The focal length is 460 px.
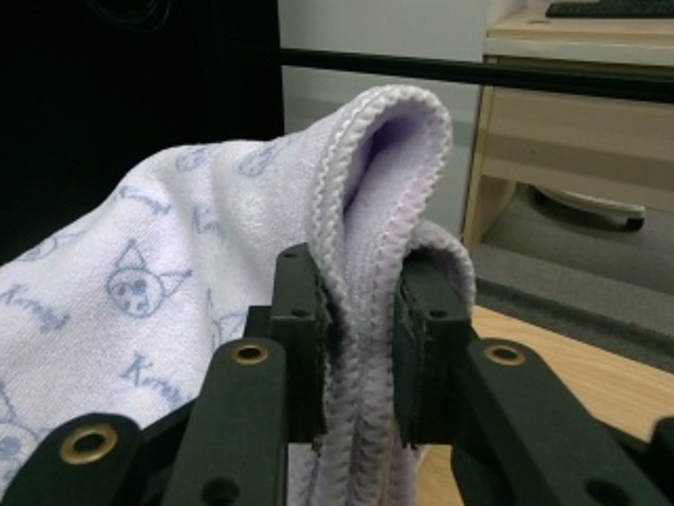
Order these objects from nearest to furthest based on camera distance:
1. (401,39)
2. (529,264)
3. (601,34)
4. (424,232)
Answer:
(424,232) → (601,34) → (401,39) → (529,264)

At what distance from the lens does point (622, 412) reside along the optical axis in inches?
15.72

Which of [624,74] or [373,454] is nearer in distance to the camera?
[373,454]

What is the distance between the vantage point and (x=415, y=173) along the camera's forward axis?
97 mm

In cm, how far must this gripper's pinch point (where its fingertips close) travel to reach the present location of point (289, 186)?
2.8

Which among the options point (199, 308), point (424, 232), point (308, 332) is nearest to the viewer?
point (308, 332)

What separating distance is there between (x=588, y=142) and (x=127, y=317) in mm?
1359

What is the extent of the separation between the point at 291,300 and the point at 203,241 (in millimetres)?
85

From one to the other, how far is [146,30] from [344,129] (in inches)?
50.77

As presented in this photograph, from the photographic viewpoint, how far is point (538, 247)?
5.347 feet

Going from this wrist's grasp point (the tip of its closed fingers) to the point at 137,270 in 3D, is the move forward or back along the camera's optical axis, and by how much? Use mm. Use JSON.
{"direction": "forward", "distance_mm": 39}

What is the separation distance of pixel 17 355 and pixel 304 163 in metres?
0.094

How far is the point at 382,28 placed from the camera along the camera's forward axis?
1.298 meters

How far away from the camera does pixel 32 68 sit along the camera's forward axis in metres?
0.934

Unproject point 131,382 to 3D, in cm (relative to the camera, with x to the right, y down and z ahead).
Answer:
(-5.9, 3.7, 12.8)

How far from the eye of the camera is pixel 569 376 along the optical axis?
433 millimetres

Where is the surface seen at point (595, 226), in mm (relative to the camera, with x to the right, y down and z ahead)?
(948, -97, 1741)

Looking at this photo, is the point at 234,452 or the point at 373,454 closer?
the point at 234,452

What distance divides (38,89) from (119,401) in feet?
3.579

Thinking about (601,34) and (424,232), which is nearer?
(424,232)

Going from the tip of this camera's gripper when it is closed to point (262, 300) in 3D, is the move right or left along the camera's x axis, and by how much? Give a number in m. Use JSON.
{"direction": "left", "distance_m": 0.023}

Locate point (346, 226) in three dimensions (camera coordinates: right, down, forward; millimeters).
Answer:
(2, -6, 105)

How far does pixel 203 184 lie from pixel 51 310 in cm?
6.4

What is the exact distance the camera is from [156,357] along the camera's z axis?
0.439 feet

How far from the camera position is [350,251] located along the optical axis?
0.099m

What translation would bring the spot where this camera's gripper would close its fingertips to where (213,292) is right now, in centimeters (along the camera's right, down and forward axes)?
(-4.1, 0.6, 3.1)

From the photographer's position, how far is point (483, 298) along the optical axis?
4.656 feet
